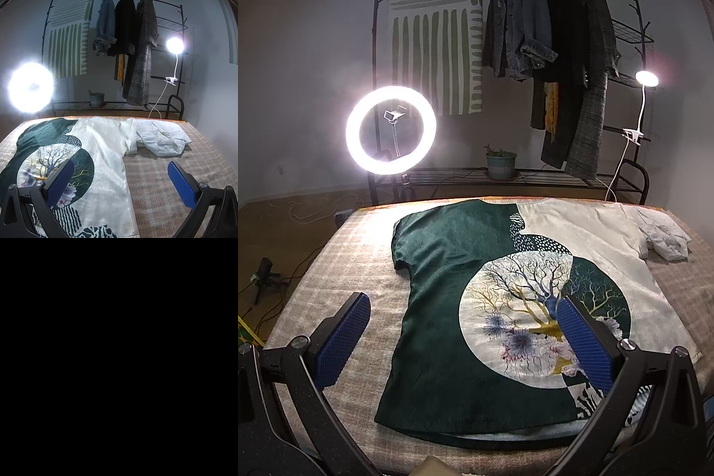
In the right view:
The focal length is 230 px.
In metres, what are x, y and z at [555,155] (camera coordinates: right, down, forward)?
(0.413, -0.415, 1.057)

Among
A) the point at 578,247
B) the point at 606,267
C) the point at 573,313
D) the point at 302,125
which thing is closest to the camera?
the point at 573,313

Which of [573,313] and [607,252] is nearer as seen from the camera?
[573,313]

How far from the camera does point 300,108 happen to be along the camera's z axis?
102.0cm

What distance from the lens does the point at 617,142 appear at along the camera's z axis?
139.7cm

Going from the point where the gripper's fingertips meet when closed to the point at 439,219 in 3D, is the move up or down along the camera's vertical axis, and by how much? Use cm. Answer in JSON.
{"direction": "up", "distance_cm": 7.6}

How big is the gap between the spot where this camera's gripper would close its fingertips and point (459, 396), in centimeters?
17.4

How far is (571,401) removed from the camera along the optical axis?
0.197 meters

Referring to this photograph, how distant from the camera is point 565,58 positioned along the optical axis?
57.0 cm

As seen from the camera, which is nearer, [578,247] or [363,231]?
[578,247]

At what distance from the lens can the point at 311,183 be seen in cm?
137.1

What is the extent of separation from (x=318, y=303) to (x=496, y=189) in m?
0.837

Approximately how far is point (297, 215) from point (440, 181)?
1.021 m

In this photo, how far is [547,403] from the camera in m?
0.199

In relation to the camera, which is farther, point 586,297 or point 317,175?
point 317,175

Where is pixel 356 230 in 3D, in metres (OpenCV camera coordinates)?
(-0.309, -0.018, 0.528)

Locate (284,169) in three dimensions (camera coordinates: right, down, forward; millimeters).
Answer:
(-1538, -551, 1269)

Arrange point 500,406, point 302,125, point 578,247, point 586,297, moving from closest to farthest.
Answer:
point 500,406 < point 586,297 < point 578,247 < point 302,125

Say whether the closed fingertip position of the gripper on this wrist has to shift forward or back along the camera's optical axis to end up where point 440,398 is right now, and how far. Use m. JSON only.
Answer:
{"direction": "forward", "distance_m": 0.081}

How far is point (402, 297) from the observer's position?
0.348 m

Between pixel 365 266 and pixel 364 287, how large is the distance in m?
0.062

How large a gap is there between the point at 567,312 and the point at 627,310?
300mm

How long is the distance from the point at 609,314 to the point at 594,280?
0.078 meters

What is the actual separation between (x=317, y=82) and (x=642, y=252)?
1830 millimetres

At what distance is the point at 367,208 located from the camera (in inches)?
24.90

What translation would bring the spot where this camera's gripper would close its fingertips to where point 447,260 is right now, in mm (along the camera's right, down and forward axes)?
(-44, 10, 281)

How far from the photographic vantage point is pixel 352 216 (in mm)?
599
